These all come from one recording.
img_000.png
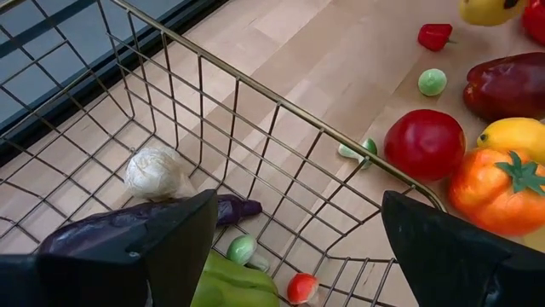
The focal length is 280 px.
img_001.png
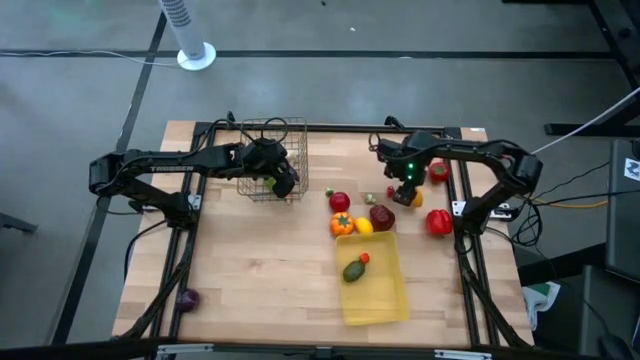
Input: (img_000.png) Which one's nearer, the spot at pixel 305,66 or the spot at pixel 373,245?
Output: the spot at pixel 373,245
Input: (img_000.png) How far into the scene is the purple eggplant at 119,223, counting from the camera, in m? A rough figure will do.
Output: 0.20 m from the camera.
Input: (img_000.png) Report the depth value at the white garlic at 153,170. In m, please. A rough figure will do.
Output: 0.22 m, roughly.
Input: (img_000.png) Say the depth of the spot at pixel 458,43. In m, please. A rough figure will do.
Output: That's 0.38 m.
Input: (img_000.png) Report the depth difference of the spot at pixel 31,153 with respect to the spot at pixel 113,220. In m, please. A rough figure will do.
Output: Roughly 0.05 m.
